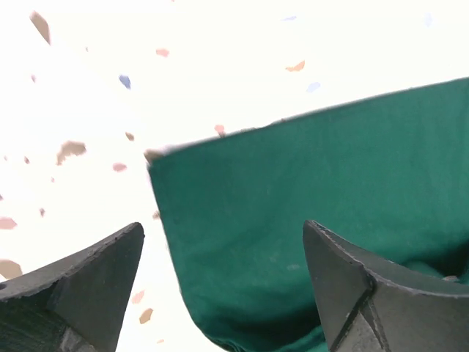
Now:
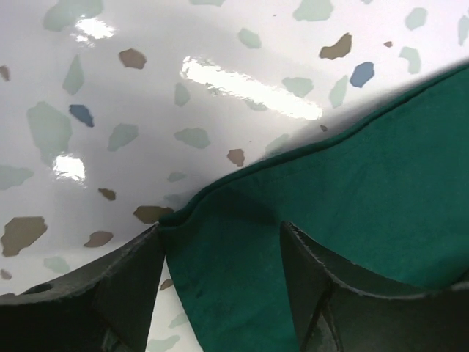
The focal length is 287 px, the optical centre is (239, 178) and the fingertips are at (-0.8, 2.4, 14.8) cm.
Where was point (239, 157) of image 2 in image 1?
[221, 130]
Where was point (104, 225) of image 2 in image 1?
[122, 157]
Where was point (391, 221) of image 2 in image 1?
[333, 205]
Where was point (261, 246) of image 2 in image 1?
[225, 192]
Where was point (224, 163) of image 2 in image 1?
[210, 132]
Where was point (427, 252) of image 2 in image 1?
[364, 240]
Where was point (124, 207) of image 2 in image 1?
[138, 147]
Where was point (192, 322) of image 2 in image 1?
[169, 241]
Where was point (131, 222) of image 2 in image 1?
[140, 158]
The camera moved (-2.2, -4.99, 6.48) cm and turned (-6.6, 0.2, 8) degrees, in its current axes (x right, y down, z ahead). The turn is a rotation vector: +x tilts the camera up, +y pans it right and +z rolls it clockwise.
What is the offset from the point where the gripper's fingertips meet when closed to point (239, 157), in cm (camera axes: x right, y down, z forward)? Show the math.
In image 1: (221, 130)
Lens distortion: small
Corrected for the turn = (221, 130) rotated by (6.6, -0.2, -8) degrees = (210, 98)
Parallax in y = 98 - 157 = -59 px
Pixels from centre = 98 - 178 = -80 px
Depth = (focal length × move down - pixels from centre × move ahead) / parallax = (287 × (-4.99) - (-80) × 6.48) / (-59) = (-1432.13 - (-518.4)) / (-59) = -913.73 / (-59) = 15.5 cm
Right of the camera = (x - centre x) × depth / focal length = (239 - 239) × 15.5 / 287 = 0.0 cm
Down from the camera = (y - centre y) × depth / focal length = (157 - 178) × 15.5 / 287 = -1.1 cm
Offset = (right, down, depth) - fingertips = (0.0, -1.1, 15.5) - (-0.8, 2.4, 14.8) = (0.8, -3.5, 0.7) cm
Between the fingers? no
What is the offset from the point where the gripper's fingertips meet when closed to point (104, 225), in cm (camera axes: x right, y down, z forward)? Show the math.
In image 1: (122, 157)
Lens distortion: small
Corrected for the turn = (122, 157) rotated by (6.6, -0.2, -8) degrees = (115, 140)
Parallax in y = 140 - 225 = -85 px
Pixels from centre = 140 - 178 = -38 px
Depth = (focal length × move down - pixels from centre × move ahead) / parallax = (287 × (-4.99) - (-38) × 6.48) / (-85) = (-1432.13 - (-246.24)) / (-85) = -1185.89 / (-85) = 14.0 cm
Right of the camera = (x - centre x) × depth / focal length = (104 - 239) × 14.0 / 287 = -6.6 cm
Down from the camera = (y - centre y) × depth / focal length = (225 - 178) × 14.0 / 287 = 2.3 cm
Offset = (right, down, depth) - fingertips = (-6.6, 2.3, 14.0) - (-0.8, 2.4, 14.8) = (-5.8, -0.1, -0.8) cm
Between the fingers? no
